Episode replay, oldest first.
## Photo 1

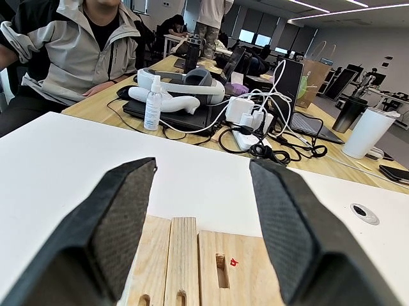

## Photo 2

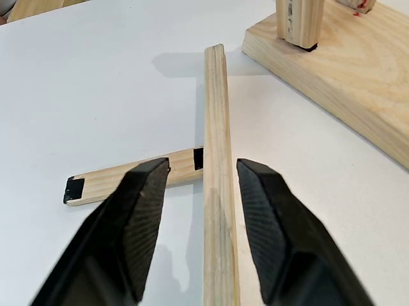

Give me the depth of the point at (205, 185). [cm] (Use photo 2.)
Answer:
About 13.7 centimeters
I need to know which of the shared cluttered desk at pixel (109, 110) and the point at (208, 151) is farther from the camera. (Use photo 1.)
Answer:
The shared cluttered desk at pixel (109, 110)
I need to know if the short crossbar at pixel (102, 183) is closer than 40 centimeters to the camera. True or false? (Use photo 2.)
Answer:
True
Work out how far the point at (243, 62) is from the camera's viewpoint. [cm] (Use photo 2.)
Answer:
About 22.4 centimeters
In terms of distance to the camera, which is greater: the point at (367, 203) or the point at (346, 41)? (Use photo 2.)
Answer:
The point at (346, 41)
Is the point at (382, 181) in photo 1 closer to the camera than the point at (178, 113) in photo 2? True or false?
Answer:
False
